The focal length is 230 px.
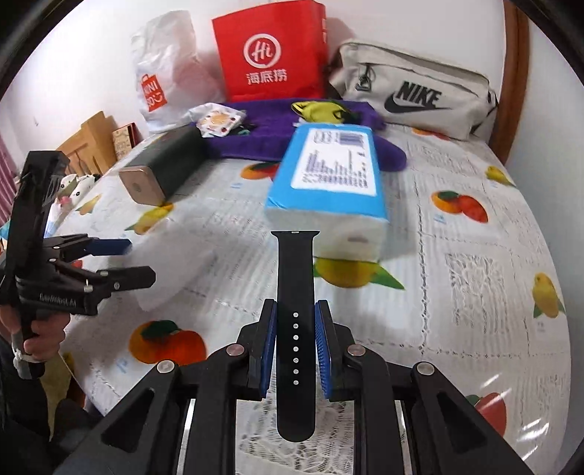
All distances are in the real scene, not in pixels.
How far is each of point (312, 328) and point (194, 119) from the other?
16.95 inches

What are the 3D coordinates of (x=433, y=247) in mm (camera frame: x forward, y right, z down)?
(187, 135, 8)

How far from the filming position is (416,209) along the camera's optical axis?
0.731 feet

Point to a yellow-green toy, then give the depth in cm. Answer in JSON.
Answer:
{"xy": [320, 108], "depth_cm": 29.3}

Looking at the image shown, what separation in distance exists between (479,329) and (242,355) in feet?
0.59

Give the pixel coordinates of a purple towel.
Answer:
(276,133)

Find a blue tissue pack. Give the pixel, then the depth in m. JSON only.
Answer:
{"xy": [328, 181], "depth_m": 0.169}

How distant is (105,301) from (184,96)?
0.47 metres

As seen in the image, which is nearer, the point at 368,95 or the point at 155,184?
the point at 155,184

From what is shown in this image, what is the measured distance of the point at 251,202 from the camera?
254 millimetres

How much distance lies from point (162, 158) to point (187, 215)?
90mm

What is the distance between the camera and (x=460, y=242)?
18.7 cm

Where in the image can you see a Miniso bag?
(168, 70)

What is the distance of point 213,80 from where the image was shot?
1.476 feet

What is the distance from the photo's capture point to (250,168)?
0.998 ft

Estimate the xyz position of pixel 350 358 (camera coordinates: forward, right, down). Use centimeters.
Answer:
(7.2, 2.1, 4.4)

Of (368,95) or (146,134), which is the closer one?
(368,95)

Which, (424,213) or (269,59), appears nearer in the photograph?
(424,213)

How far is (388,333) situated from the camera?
0.14m

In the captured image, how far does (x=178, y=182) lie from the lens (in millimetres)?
292

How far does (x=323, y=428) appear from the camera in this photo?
0.333 ft

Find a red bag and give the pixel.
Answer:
[271,51]

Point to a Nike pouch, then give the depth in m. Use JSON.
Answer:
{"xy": [413, 92], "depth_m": 0.326}
